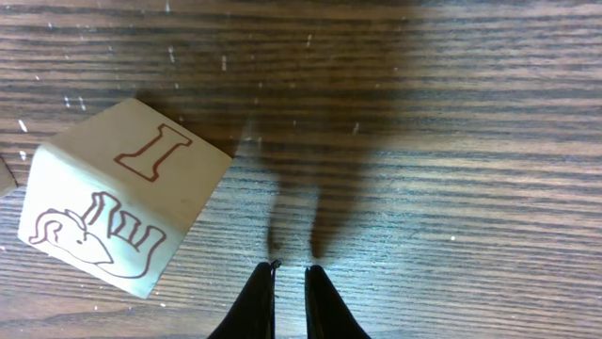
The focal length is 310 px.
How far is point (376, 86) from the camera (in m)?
0.070
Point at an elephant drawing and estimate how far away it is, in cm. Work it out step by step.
Pixel: (83, 244)
Edges: (48, 210), (154, 250)
Size in pixels = sqrt((154 - 48)^2 + (250 - 210)^2) = 113 px
True size ≈ 2.2 cm
Depth = focal length * true size / size in pixels = 310 * 2.2 / 113 = 6.0 cm
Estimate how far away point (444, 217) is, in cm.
8.6
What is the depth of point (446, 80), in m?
0.068
